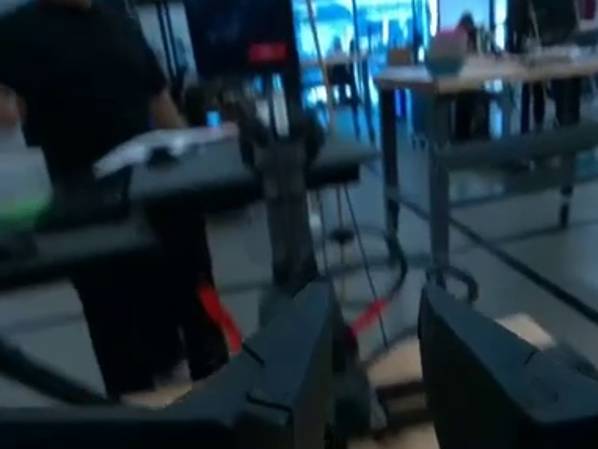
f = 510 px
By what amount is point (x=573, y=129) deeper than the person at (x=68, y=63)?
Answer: 120 cm.
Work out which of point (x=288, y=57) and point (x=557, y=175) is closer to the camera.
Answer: Point (x=288, y=57).
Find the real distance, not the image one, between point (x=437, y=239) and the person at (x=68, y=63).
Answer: 170 cm.
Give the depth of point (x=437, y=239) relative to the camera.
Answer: 230 cm.
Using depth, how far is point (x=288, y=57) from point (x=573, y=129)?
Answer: 191 cm.
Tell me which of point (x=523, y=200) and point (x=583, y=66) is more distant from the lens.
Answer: Point (x=523, y=200).
